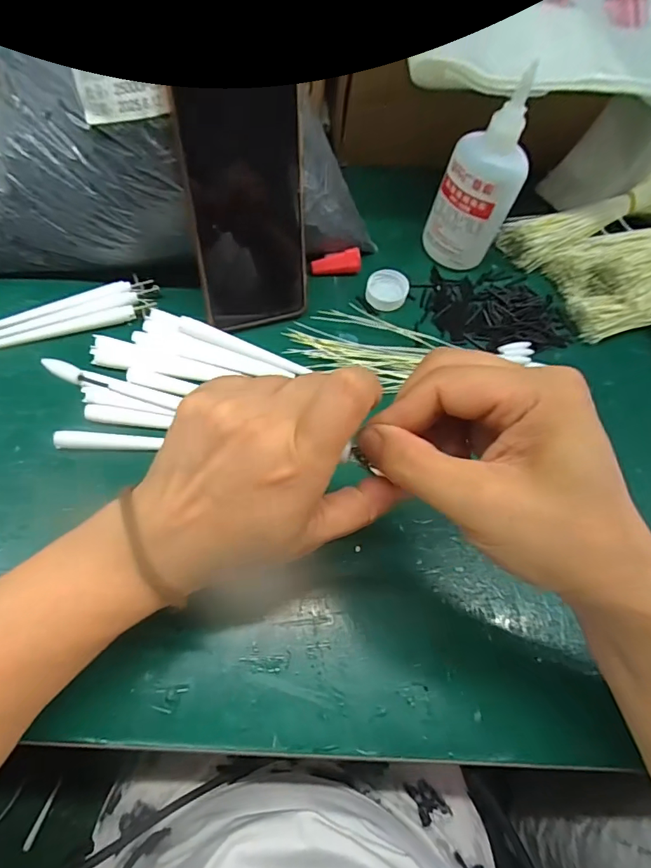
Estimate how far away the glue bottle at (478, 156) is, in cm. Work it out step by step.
Opposite edges: (533, 63), (446, 269)
True size ~ 16.9 cm
Size in pixels = sqrt((533 - 446)**2 + (269 - 63)**2) = 224 px
Focal length ~ 460 px
Depth = focal length * true size / size in pixels = 460 * 16.9 / 224 = 34.7 cm
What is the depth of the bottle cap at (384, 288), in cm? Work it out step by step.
Opposite edges: (364, 290), (409, 290)
True size ~ 3.6 cm
Size in pixels = 409 - 364 = 45 px
Depth = focal length * true size / size in pixels = 460 * 3.6 / 45 = 36.8 cm
